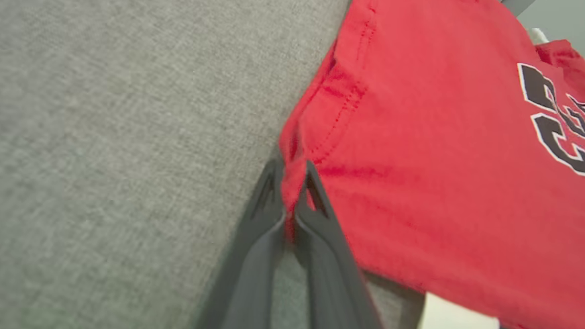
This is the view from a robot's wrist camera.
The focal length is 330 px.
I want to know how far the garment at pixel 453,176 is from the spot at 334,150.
5.7 cm

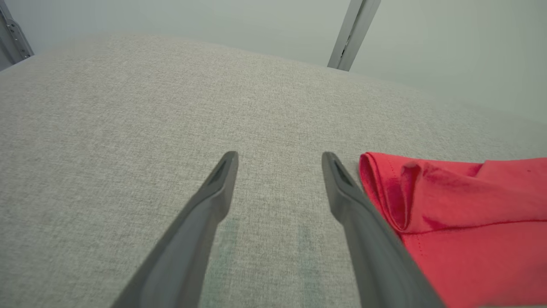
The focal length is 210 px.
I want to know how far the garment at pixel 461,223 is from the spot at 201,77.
28.6 cm

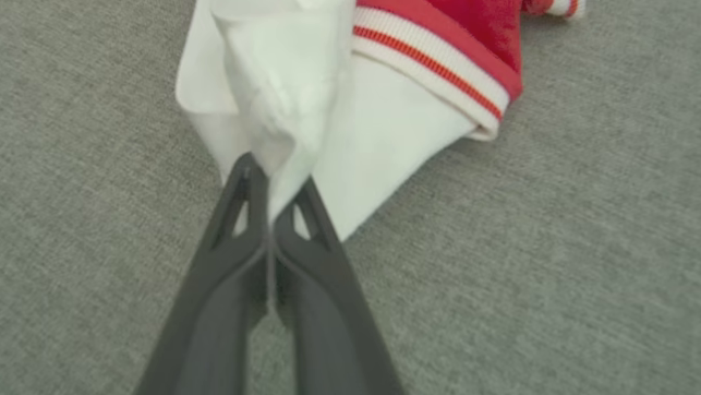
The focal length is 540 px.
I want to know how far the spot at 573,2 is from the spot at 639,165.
5.1 cm

